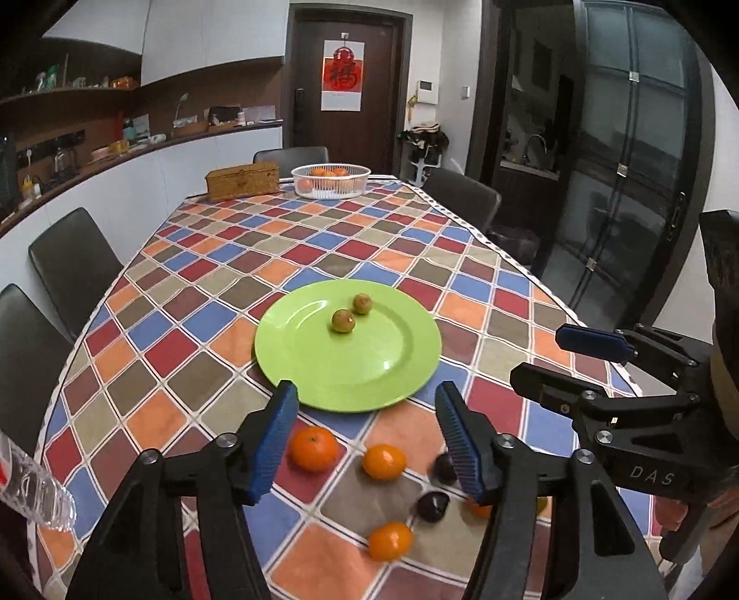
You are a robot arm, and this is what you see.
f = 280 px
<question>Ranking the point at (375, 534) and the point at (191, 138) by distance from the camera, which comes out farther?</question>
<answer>the point at (191, 138)</answer>
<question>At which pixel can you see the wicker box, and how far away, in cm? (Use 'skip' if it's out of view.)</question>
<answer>(243, 180), 79.9 cm</answer>
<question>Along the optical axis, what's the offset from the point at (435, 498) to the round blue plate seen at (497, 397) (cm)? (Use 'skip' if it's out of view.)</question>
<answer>skip</answer>
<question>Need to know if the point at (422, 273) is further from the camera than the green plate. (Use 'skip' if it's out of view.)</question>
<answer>yes</answer>
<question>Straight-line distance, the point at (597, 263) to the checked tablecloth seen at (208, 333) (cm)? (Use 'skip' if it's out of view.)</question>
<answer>150.6 cm</answer>
